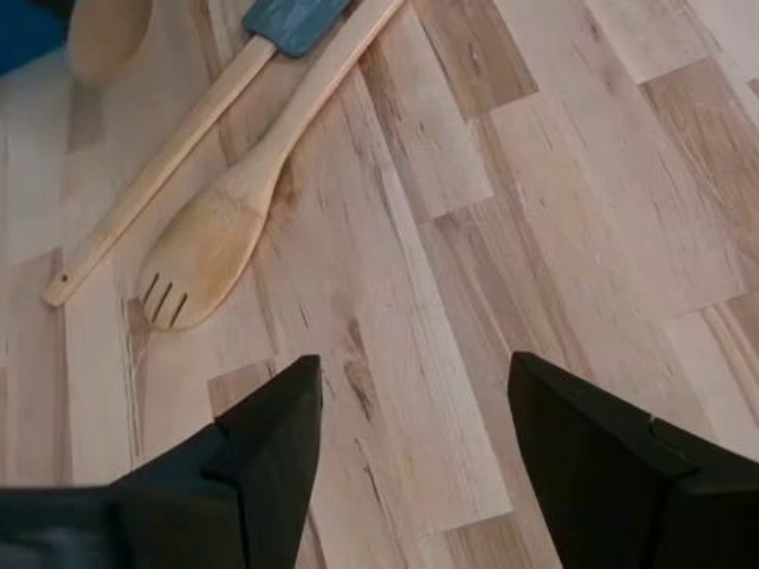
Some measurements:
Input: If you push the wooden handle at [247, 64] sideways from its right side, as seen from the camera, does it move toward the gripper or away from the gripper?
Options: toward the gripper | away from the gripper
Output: away from the gripper
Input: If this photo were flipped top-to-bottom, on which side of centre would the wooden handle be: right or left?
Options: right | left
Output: left
